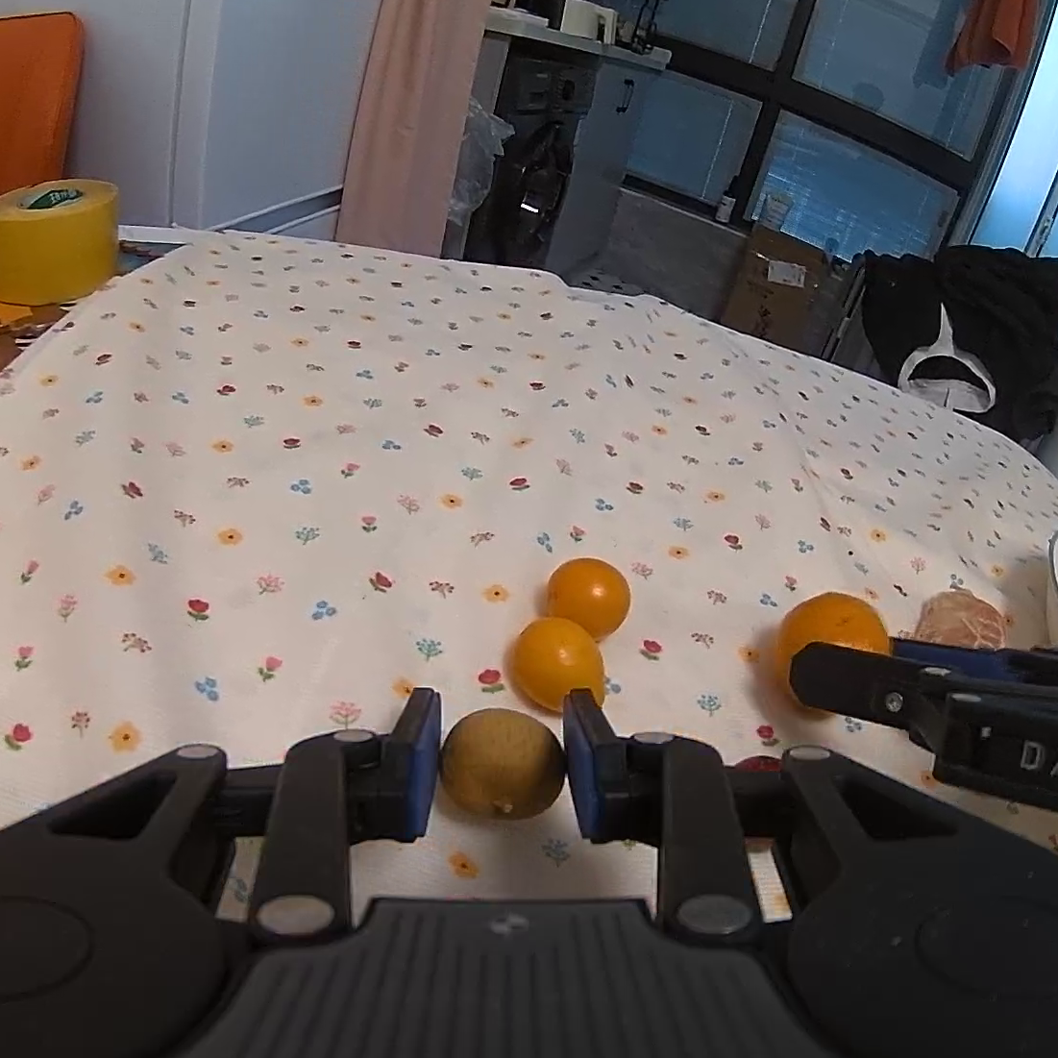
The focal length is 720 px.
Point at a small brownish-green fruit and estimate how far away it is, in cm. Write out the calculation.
Position in the image: (500, 759)
Edges: (502, 708), (502, 819)
Size in pixels = 819 - 708 = 111 px
True size ≈ 2.3 cm
Distance = focal length × true size / size in pixels = 720 × 2.3 / 111 = 14.9 cm
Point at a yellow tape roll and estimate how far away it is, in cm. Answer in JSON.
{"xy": [51, 238], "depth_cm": 29.2}
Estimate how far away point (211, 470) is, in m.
0.238
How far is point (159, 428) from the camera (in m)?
0.241
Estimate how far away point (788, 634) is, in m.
0.219
